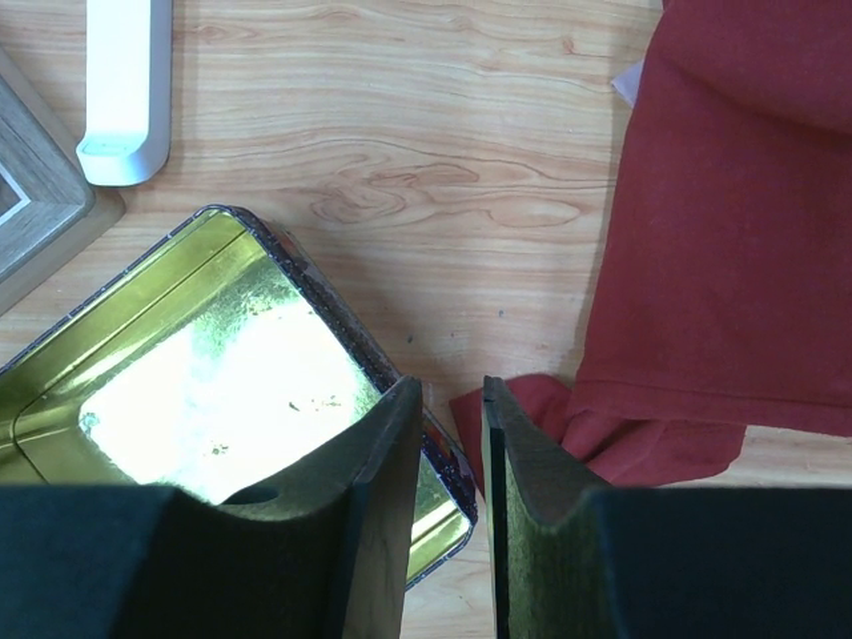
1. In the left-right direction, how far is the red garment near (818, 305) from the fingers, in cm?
Right 13.1 centimeters.
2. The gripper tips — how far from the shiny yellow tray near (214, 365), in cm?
17.5 centimeters.
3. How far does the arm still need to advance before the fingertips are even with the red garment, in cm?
5.6 centimeters.
